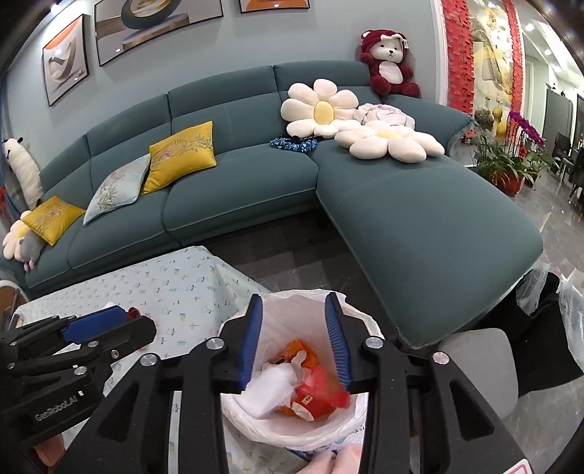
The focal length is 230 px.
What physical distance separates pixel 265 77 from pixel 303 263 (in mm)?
1189

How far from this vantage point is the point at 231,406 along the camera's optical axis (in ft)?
0.777

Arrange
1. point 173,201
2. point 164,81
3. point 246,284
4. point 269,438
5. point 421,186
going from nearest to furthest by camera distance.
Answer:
1. point 269,438
2. point 246,284
3. point 421,186
4. point 173,201
5. point 164,81

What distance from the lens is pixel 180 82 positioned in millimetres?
1084

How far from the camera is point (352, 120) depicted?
1180 mm

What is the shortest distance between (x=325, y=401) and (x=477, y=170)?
162.3cm

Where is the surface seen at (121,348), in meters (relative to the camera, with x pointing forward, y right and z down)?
(0.089, -0.095, 0.057)

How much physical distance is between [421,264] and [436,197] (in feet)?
0.928

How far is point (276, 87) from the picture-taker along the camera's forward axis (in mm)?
1209

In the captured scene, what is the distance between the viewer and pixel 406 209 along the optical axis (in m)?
0.587

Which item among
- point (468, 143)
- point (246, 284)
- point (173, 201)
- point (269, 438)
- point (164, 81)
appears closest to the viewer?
point (269, 438)

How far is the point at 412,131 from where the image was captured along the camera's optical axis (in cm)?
94.3

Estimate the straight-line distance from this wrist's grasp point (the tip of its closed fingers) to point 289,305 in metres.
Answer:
0.263

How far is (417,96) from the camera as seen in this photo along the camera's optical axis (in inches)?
47.36

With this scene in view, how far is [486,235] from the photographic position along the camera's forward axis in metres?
0.481

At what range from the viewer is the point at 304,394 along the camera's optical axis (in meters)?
0.380

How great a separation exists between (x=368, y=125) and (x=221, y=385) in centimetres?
129.0

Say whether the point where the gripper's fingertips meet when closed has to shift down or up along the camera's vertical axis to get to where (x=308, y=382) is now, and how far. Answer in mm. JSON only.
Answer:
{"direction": "down", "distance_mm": 240}

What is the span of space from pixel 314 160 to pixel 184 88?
39.23 inches

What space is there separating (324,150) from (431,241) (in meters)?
0.700

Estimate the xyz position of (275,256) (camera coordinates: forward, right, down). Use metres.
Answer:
(1.114, -0.091, 0.054)

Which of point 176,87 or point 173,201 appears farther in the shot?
point 176,87

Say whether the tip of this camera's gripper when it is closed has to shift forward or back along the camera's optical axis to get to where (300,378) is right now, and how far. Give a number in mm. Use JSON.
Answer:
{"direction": "forward", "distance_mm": 274}

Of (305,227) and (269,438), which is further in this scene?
(305,227)

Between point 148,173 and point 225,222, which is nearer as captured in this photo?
point 225,222

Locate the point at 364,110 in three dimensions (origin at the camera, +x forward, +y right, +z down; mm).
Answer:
(1188, 442, -848)

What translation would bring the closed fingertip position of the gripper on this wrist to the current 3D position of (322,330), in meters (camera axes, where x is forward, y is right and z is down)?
(0.296, 0.056, 0.133)
